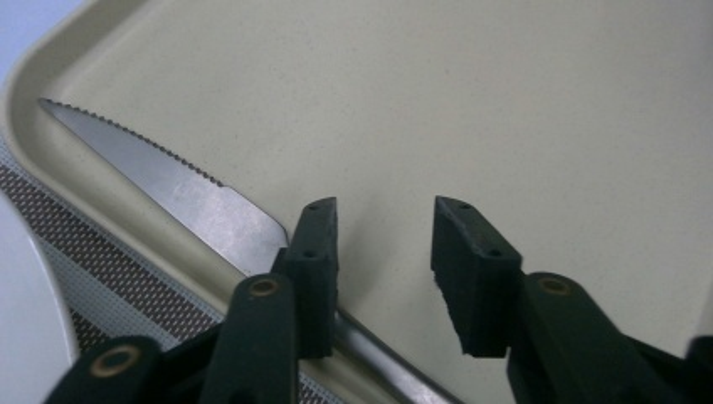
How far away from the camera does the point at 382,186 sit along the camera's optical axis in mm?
140

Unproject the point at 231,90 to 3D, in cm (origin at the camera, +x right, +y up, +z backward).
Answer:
(-4.9, 4.4, -14.3)

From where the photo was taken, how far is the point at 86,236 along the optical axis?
4.90 inches

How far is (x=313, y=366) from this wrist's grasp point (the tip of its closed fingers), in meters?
0.050

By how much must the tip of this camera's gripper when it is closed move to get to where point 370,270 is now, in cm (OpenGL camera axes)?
(-0.4, -1.7, -1.7)

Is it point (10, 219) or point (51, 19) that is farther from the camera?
point (51, 19)

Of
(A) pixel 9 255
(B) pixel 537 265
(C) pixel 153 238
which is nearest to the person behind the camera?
(A) pixel 9 255

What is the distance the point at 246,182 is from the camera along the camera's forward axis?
13.4 cm

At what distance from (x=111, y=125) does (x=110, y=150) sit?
0.033 feet

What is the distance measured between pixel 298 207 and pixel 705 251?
0.557 ft

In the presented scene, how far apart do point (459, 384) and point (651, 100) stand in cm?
15.7

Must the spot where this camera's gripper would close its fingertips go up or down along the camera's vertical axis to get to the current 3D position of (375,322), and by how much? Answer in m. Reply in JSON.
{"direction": "down", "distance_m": 0.034}

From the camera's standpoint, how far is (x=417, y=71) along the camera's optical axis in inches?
6.15

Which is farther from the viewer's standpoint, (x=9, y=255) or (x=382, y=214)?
(x=382, y=214)

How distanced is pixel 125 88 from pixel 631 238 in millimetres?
210

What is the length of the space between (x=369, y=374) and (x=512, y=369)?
6.1 cm

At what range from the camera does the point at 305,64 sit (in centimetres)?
15.0

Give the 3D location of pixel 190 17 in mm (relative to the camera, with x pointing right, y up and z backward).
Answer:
(-68, 76, -149)

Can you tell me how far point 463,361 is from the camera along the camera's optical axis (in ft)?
0.416

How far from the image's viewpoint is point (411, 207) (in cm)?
14.0

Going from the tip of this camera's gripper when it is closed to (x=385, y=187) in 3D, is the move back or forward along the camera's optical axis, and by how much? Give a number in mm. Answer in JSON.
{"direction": "forward", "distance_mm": 27}

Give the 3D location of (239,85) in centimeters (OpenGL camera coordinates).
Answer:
(-4.6, 4.6, -14.4)

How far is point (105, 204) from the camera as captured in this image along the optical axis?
11.9 cm

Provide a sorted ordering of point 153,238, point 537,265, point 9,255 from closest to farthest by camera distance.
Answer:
1. point 9,255
2. point 153,238
3. point 537,265

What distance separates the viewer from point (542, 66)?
0.166 metres

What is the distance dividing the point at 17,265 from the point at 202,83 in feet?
0.277
